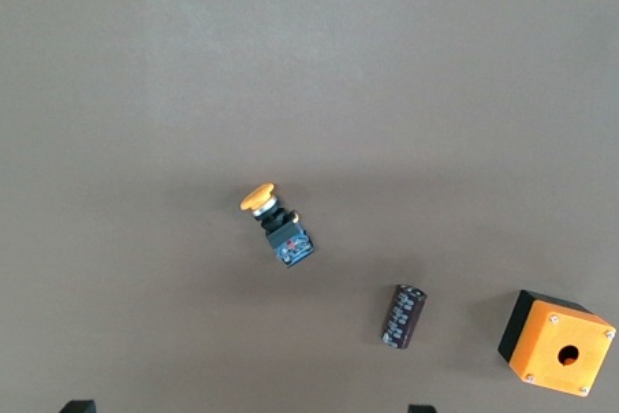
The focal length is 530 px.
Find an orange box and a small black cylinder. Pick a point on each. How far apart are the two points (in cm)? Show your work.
Orange box: pixel (558, 343), depth ≈ 51.7 cm
Small black cylinder: pixel (403, 315), depth ≈ 54.3 cm
Difference across the image ≈ 14.9 cm
Depth difference = 54.3 - 51.7 = 2.6 cm
Distance = sqrt(difference across the image^2 + depth difference^2) = sqrt(14.9^2 + 2.6^2) = 15.1 cm
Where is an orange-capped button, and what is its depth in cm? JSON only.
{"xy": [279, 226], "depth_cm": 52.1}
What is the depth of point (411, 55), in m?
0.505
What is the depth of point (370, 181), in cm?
53.3
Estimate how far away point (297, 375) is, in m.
0.583
